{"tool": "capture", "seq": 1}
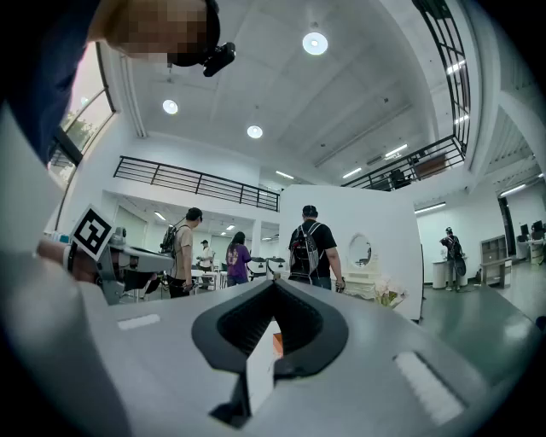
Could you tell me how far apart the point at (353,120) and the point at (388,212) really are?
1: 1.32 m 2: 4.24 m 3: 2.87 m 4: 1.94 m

2

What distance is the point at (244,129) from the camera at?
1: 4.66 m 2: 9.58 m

1

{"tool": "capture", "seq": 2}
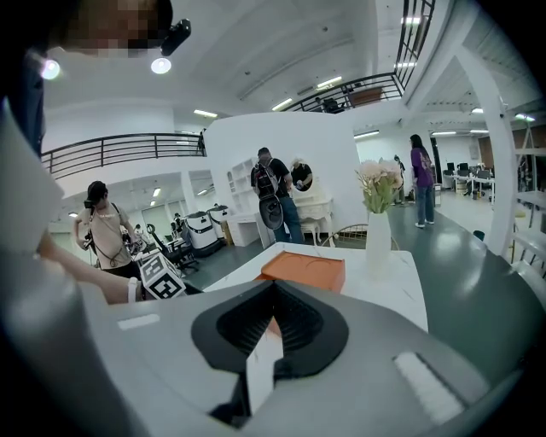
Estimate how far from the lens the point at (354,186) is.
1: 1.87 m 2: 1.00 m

1

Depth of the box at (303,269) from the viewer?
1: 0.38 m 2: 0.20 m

1

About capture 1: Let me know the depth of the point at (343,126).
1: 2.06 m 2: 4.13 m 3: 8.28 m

2

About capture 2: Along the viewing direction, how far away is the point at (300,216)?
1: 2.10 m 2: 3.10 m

1

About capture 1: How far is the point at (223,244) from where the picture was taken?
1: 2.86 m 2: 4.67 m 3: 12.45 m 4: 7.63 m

4

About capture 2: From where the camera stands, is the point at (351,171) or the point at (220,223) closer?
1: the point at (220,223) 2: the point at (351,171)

2

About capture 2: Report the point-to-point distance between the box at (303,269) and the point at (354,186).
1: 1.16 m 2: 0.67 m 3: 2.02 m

3

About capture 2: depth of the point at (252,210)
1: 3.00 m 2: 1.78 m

1

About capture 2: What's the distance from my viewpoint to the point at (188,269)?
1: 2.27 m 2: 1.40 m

1

